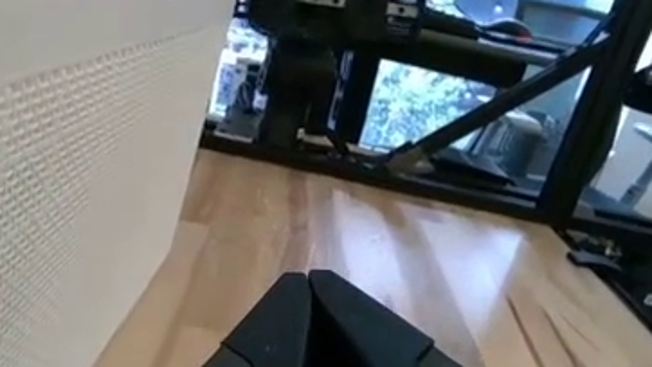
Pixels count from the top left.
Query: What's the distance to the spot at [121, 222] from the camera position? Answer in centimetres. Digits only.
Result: 28.8
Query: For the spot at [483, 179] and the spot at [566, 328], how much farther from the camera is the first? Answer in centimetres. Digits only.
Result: 32.1
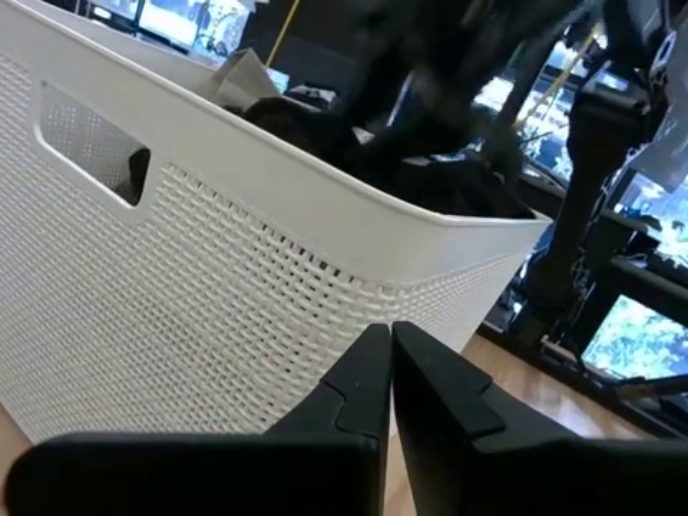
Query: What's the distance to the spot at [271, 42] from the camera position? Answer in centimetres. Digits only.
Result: 275.8
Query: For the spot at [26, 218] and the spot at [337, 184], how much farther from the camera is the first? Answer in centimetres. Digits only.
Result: 8.9
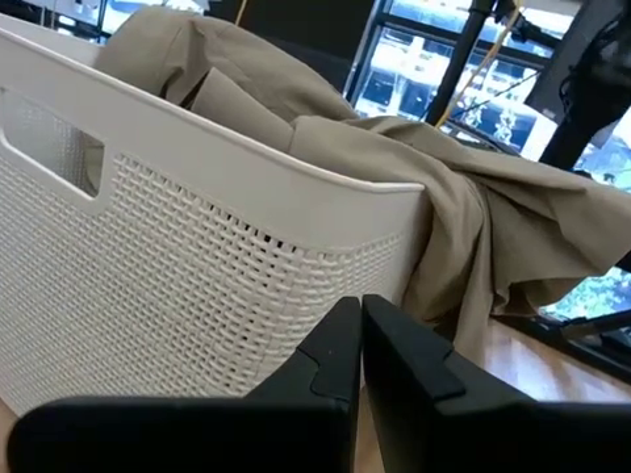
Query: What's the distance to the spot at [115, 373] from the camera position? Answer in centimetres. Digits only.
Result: 19.5
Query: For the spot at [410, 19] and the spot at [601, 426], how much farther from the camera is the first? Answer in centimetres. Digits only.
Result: 297.1
